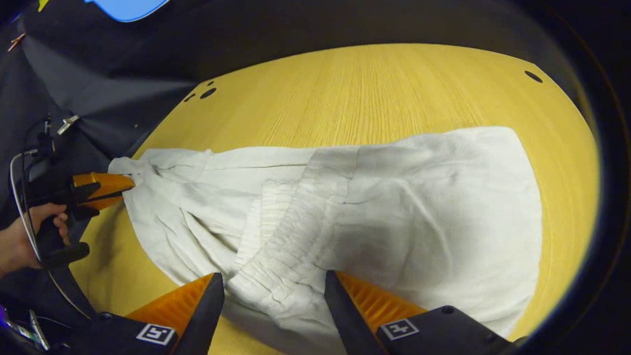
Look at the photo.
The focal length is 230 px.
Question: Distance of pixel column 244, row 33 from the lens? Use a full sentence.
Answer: The distance from the camera to pixel column 244, row 33 comes out to 45 centimeters.

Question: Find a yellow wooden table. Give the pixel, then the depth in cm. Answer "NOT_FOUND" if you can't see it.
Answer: column 393, row 87, 33 centimeters

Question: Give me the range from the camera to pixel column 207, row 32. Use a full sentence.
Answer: Seen from the camera, pixel column 207, row 32 lies at a depth of 42 centimeters.

